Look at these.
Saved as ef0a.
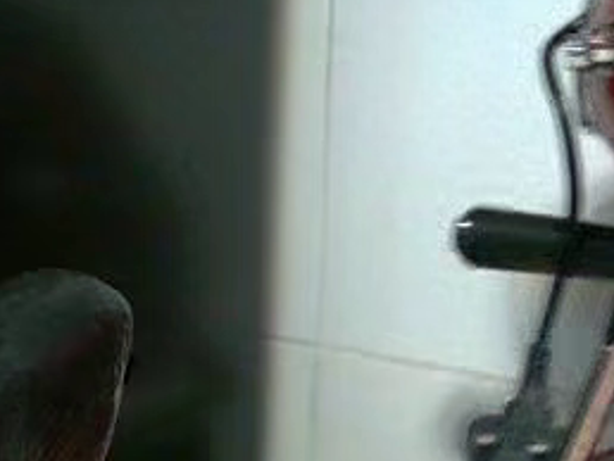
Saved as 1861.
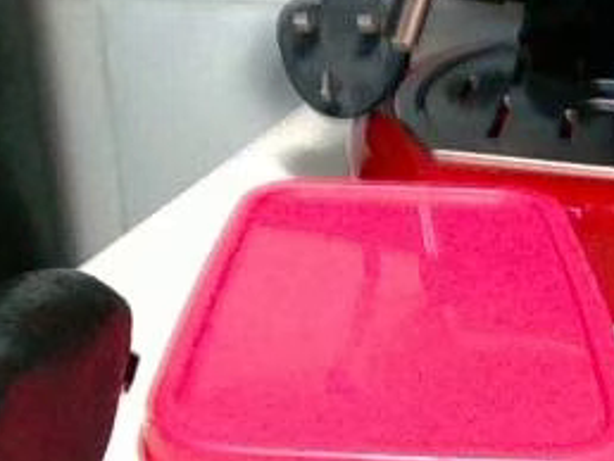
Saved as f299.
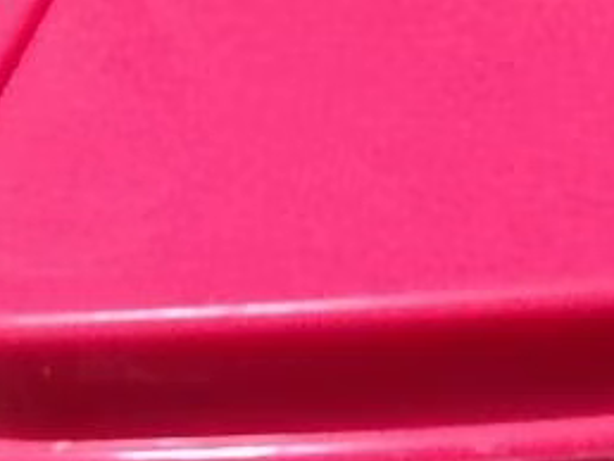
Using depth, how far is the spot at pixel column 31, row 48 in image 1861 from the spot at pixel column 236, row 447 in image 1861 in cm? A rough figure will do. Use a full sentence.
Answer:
The segment joining the spot at pixel column 31, row 48 in image 1861 and the spot at pixel column 236, row 447 in image 1861 has a length of 45 cm.
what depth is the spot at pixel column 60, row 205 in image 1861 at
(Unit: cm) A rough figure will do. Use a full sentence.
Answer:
The z-distance from the camera to the spot at pixel column 60, row 205 in image 1861 is 55 cm.
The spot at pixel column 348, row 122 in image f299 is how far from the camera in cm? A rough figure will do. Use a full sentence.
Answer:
The camera sees the spot at pixel column 348, row 122 in image f299 at a depth of 6 cm.
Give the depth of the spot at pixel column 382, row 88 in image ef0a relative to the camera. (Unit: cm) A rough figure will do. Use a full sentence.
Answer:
The spot at pixel column 382, row 88 in image ef0a has a depth from the camera of 61 cm.
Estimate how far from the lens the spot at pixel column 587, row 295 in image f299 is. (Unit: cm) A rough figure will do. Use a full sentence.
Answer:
The range from the camera to the spot at pixel column 587, row 295 in image f299 is 5 cm.
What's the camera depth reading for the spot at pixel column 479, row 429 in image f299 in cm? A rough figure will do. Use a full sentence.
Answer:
The z-distance from the camera to the spot at pixel column 479, row 429 in image f299 is 5 cm.
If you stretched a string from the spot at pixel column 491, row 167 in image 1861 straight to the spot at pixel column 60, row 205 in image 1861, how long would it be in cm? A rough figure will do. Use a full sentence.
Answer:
The segment joining the spot at pixel column 491, row 167 in image 1861 and the spot at pixel column 60, row 205 in image 1861 has a length of 33 cm.
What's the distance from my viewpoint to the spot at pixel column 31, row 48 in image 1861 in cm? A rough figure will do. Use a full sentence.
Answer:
The spot at pixel column 31, row 48 in image 1861 sits 52 cm from the camera.
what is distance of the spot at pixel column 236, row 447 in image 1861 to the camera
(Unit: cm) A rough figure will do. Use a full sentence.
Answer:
The spot at pixel column 236, row 447 in image 1861 has a depth from the camera of 11 cm.
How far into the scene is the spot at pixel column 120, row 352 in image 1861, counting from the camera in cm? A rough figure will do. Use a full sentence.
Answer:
Looking through the camera, the spot at pixel column 120, row 352 in image 1861 is about 11 cm away.
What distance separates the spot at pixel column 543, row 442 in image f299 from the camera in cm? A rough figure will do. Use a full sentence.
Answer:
From where the picture was taken, the spot at pixel column 543, row 442 in image f299 is about 5 cm away.
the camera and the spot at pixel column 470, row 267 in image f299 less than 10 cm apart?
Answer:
Yes
